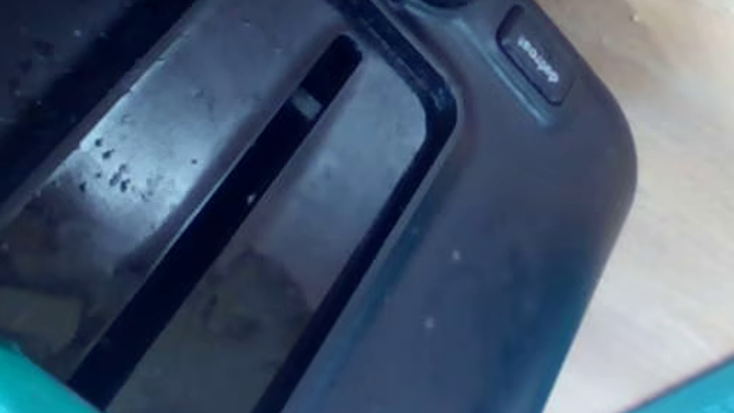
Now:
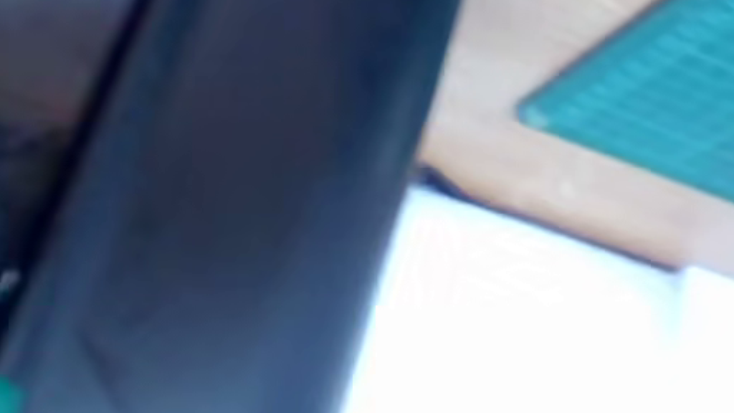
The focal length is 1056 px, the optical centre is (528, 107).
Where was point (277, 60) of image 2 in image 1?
[439, 323]
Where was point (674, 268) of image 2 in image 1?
out of view
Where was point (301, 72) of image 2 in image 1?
[454, 337]
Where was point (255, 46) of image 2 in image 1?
[426, 308]
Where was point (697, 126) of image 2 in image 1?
out of view
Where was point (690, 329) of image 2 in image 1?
out of view
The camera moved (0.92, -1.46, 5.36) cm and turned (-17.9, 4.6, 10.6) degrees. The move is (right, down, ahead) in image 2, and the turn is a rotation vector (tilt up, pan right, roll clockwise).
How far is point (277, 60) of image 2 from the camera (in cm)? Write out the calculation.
Match in image 1: (439, 323)
Lens distortion: small
With the camera's turn undone = (439, 323) rotated by (17.9, -4.6, -10.6) degrees = (366, 12)
Parallax in x = 366 - 277 = 89 px
Pixels from centre = 366 - 528 = -162 px
Depth = (focal length * move right - pixels from centre * move ahead) / parallax = (1056 * 0.92 - (-162) * 5.36) / 89 = (971.52 - (-868.32)) / 89 = 1839.84 / 89 = 20.7 cm
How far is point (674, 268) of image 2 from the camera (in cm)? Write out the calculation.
Match in image 1: out of view, so can't triangulate
Estimated depth ≈ 69.6 cm
